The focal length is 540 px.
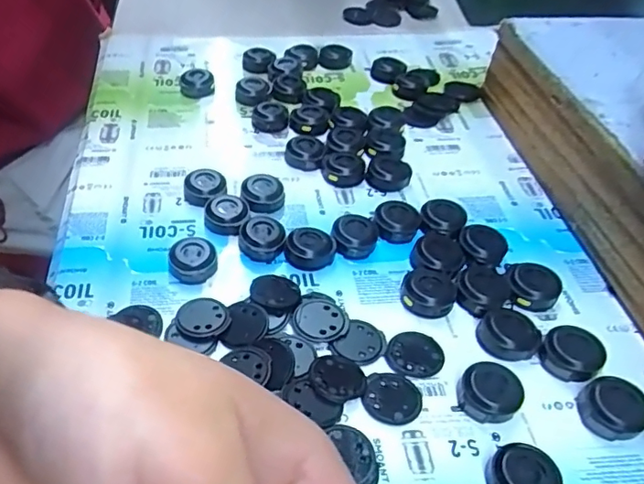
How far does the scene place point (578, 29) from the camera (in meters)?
0.476

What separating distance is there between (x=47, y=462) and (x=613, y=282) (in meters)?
0.345

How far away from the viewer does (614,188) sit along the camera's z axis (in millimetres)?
343

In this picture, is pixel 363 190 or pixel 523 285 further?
pixel 363 190

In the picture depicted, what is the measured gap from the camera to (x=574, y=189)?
382 mm

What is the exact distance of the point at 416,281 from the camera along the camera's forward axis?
0.325 m

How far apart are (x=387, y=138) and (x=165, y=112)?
0.609 ft

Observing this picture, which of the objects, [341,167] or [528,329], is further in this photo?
[341,167]

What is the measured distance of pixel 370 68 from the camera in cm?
53.6

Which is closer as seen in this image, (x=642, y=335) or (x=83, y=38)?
(x=642, y=335)

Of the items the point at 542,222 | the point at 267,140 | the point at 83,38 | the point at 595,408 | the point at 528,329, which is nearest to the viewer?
the point at 595,408

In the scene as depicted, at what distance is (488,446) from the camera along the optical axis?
26.4 cm

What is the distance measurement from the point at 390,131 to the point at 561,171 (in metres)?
0.124

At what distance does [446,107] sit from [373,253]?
19.5cm

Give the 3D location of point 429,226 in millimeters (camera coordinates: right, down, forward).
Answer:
(68, -9, 362)

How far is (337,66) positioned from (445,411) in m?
0.354

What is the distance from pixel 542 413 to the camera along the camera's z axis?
0.926ft

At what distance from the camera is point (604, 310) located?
0.338 metres

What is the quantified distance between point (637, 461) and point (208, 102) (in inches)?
15.58

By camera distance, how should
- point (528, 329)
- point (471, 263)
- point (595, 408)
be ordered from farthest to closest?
point (471, 263), point (528, 329), point (595, 408)

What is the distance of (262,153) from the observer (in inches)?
16.78

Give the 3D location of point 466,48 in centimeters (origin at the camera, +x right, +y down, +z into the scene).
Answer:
(13.9, -18.9, 57.2)

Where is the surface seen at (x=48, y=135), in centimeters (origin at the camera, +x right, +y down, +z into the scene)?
(-32.6, -12.7, 61.7)
